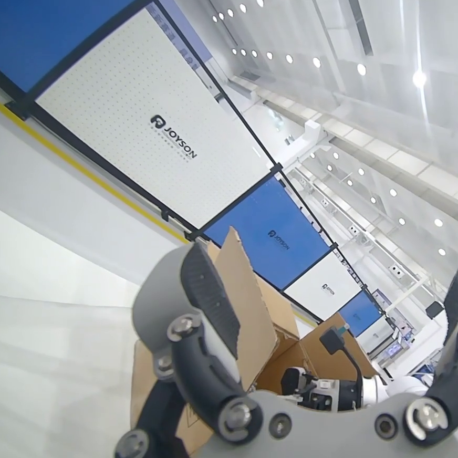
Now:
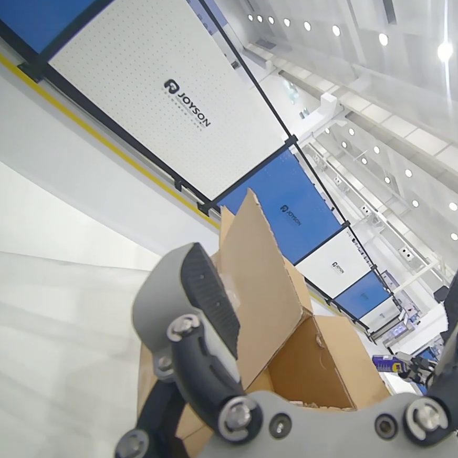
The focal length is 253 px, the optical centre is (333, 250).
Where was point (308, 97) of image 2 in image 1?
[292, 125]
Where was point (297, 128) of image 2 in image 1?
[282, 154]
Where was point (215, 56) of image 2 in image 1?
[199, 91]
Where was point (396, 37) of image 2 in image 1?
[373, 67]
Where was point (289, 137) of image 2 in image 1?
[274, 165]
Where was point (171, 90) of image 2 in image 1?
[157, 124]
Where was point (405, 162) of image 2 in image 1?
[389, 182]
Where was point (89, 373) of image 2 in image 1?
[84, 407]
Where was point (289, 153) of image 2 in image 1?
[274, 180]
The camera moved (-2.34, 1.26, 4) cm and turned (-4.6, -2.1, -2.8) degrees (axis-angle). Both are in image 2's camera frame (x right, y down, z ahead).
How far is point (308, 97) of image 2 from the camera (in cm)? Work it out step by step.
Match in image 1: (292, 125)
Lens distortion: small
Corrected for the turn = (292, 125) rotated by (4.6, 2.1, 2.8) degrees = (307, 98)
Shift in x = 307 - 308 = -1 px, too small to triangulate
Estimated depth: about 840.9 cm
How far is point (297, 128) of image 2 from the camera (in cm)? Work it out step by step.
Match in image 1: (282, 154)
Lens distortion: small
Corrected for the turn = (282, 154) rotated by (4.6, 2.1, 2.8) degrees = (295, 128)
Shift in x = 295 - 297 = -2 px, too small to triangulate
Estimated depth: about 803.3 cm
